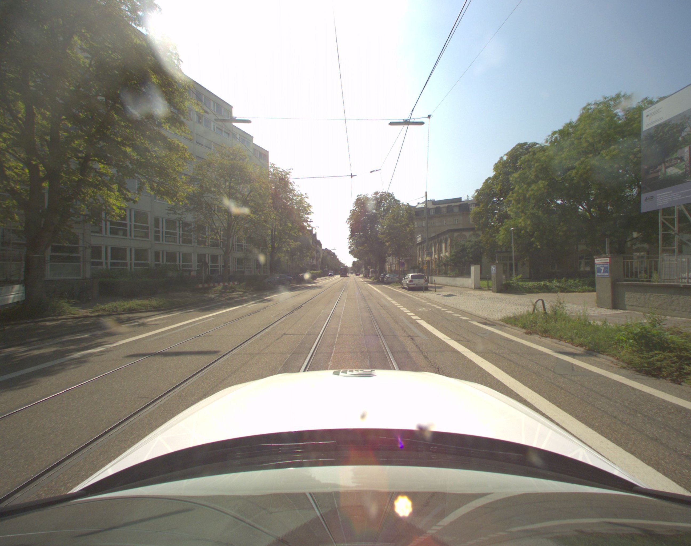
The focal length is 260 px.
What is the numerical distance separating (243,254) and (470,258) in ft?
115

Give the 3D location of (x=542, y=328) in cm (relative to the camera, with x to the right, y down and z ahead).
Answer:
(499, 147, 671)

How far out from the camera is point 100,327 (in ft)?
26.0

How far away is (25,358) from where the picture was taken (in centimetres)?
490

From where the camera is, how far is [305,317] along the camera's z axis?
8718 millimetres

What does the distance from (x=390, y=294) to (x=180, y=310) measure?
12133mm

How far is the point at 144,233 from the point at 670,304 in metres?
36.7

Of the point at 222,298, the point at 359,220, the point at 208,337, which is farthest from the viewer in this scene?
the point at 359,220

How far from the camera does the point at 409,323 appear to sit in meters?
7.60

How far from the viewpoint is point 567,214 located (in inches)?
733

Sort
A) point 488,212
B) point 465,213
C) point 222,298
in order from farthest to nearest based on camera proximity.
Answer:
point 465,213 → point 488,212 → point 222,298

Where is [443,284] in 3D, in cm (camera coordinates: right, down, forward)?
(977, 131, 2702)

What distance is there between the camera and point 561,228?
1866 centimetres

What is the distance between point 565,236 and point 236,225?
2668cm

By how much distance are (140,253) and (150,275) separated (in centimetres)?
605

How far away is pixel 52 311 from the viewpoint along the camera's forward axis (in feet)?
29.8

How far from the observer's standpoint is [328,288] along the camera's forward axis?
25425 mm

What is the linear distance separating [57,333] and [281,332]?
19.8ft

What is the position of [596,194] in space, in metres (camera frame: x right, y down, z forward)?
(16.08, -4.95, 16.87)

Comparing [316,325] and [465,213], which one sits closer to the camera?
[316,325]

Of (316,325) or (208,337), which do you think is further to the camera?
(316,325)

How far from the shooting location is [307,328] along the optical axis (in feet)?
23.0
